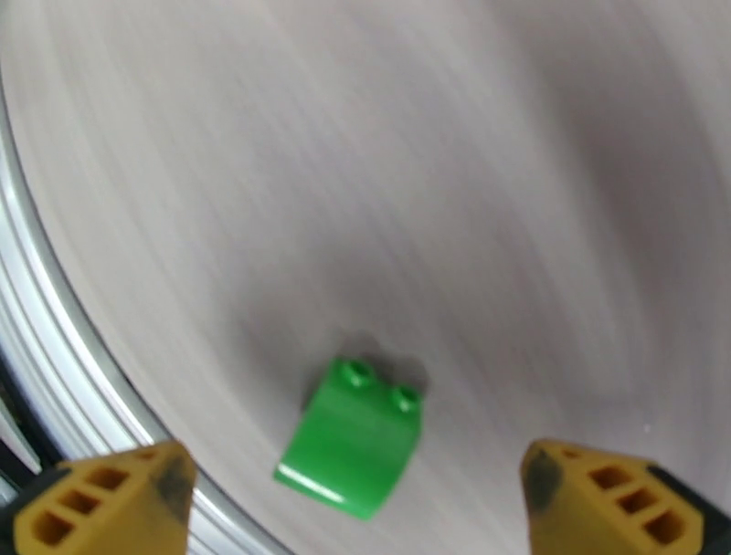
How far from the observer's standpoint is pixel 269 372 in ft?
0.394

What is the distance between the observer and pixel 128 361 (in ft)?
0.425

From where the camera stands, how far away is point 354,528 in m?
0.139

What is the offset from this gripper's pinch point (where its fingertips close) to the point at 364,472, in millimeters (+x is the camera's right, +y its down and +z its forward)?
(-2, 2, 3)

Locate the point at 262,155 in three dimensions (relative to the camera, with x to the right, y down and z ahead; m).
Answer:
(-0.028, -0.035, 0.100)

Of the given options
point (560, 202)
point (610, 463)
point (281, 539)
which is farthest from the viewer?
point (281, 539)

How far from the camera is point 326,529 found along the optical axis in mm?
142

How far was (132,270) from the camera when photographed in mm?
117

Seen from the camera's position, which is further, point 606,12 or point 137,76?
point 137,76

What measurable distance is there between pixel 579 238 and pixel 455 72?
5.7cm

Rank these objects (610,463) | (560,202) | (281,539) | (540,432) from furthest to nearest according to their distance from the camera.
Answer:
1. (281,539)
2. (540,432)
3. (560,202)
4. (610,463)

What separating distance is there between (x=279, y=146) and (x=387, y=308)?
5.5 centimetres

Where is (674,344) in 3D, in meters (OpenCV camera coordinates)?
(0.112, 0.023, 0.097)

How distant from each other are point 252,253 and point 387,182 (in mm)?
44

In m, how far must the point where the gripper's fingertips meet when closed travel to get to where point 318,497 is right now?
0.019

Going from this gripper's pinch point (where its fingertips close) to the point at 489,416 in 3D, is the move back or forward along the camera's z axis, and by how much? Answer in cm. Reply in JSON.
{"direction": "forward", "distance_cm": 2.4}

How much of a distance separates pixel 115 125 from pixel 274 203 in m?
0.070

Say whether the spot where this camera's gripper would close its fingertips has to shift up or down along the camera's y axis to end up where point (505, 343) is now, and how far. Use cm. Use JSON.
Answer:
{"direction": "up", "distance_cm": 3.0}

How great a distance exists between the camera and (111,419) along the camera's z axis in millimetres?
144

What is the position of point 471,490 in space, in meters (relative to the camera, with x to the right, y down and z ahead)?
(0.042, 0.080, 0.124)

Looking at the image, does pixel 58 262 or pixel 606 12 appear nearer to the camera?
pixel 606 12

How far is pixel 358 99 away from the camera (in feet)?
0.304

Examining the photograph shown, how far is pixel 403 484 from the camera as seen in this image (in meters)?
0.127

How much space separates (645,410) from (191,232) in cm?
17.3

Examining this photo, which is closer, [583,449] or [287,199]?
[583,449]

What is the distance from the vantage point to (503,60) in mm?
84

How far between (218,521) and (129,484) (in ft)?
0.402
